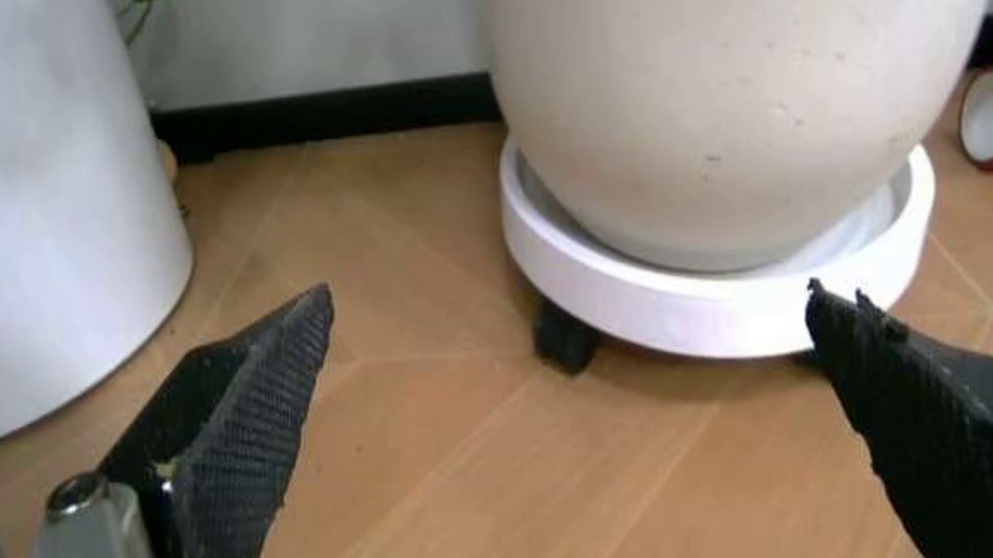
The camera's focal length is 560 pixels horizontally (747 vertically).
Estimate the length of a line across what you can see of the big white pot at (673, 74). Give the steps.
True size ≈ 33.0 cm
Edge pixels: (492, 74), (959, 74)
Size in pixels = 959 − 492 = 467 px
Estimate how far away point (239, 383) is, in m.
0.089
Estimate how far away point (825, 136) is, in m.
0.351
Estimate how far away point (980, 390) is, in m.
0.083
